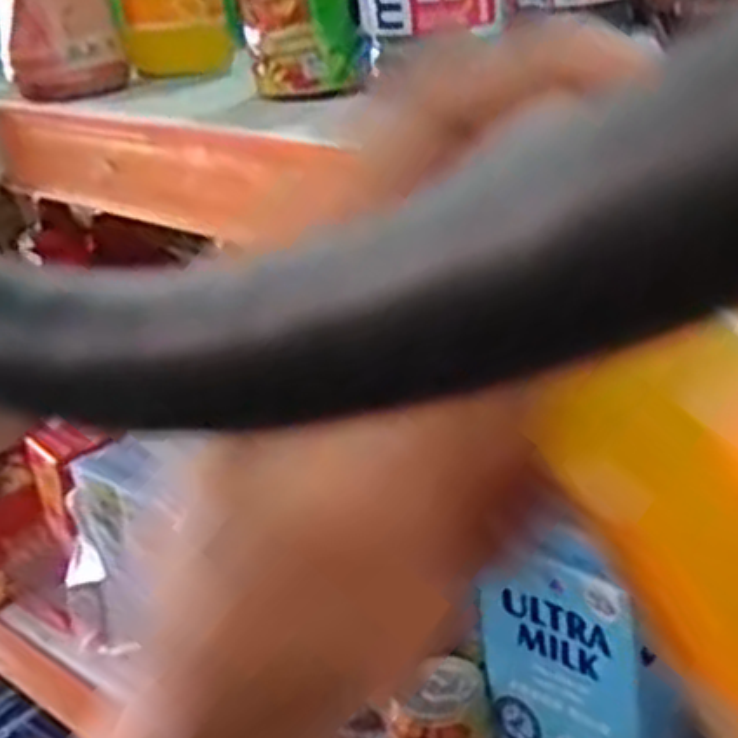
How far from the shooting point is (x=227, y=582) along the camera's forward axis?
0.18 metres

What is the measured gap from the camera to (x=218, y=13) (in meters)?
0.58

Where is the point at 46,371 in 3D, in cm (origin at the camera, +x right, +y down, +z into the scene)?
(-26.4, 0.2, 100.5)

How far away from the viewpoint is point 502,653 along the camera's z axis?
0.57 meters

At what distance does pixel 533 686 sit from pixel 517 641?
0.076ft

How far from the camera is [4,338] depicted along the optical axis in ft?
3.21

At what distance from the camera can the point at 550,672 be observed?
54.9 cm

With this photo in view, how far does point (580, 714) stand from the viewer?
0.54 meters

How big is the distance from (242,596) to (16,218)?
3.464ft

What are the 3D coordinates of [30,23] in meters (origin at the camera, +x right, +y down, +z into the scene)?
(-0.153, -0.158, 0.555)

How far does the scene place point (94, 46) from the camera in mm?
555

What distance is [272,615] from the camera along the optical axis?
0.603 feet

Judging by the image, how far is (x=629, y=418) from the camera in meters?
0.16

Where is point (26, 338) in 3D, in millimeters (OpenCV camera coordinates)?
(-280, -25, 1008)
